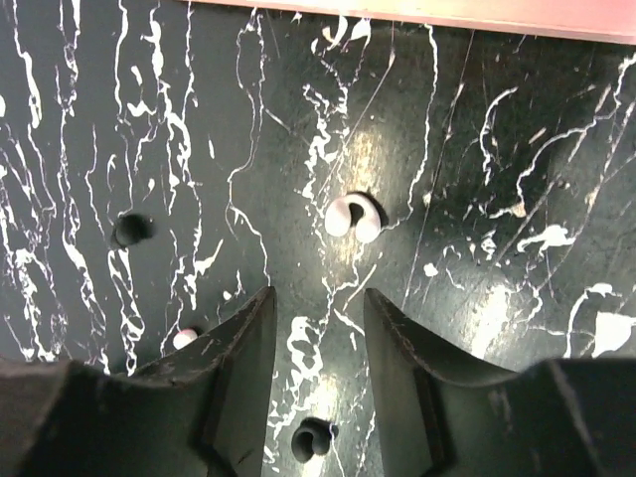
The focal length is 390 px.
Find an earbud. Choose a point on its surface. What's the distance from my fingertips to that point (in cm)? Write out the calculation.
Where the fingertips would meet: pixel (317, 293), depth ≈ 14.9 cm
Earbud: pixel (339, 214), depth ≈ 19.4 cm
Forward = object depth - fingertip depth = 19.4 - 14.9 = 4.5 cm
Right of the fingertips ≈ 1.0 cm
Down from the fingertips ≈ -3.4 cm
Total distance = sqrt(forward^2 + right^2 + down^2) = sqrt(4.5^2 + 1.0^2 + (-3.4)^2) = 5.7 cm
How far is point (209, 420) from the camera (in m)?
0.063
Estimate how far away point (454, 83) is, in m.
0.166
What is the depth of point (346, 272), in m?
0.216
